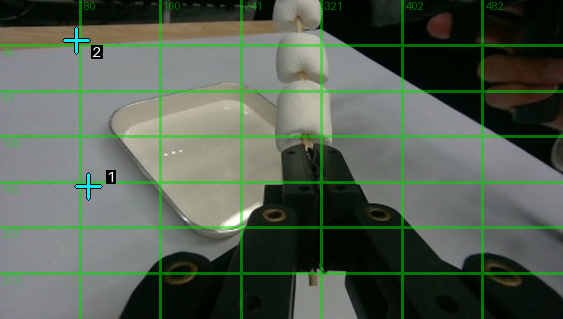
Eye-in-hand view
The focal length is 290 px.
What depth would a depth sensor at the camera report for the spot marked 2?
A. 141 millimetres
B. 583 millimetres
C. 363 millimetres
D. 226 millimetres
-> C
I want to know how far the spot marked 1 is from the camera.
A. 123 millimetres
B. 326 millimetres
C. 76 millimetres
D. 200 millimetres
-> D
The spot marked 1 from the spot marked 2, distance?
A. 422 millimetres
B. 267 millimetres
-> B
